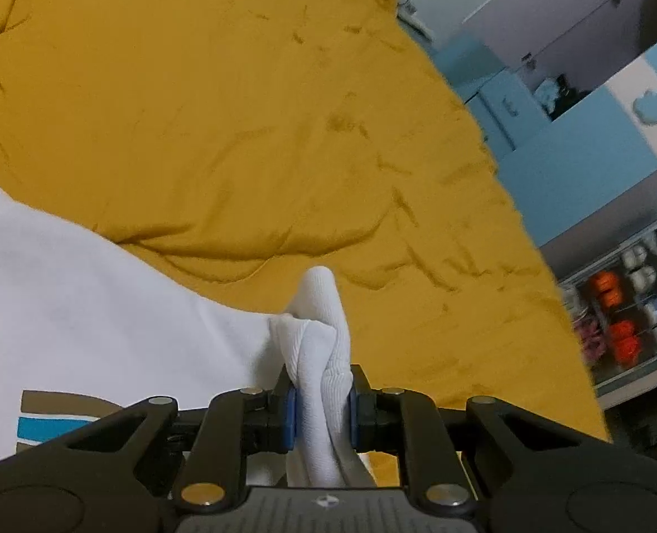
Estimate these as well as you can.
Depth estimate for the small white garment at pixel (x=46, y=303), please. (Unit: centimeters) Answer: 14.2 cm.
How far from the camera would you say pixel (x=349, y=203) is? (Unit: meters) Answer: 0.315 m.
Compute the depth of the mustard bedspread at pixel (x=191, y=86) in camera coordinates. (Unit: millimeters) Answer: 279 mm.
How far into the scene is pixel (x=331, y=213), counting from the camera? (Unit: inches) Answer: 11.6 in.
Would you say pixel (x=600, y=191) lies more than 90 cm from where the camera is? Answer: Yes.
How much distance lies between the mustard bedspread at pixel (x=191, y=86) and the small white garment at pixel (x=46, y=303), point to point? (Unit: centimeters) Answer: 20.3 cm.
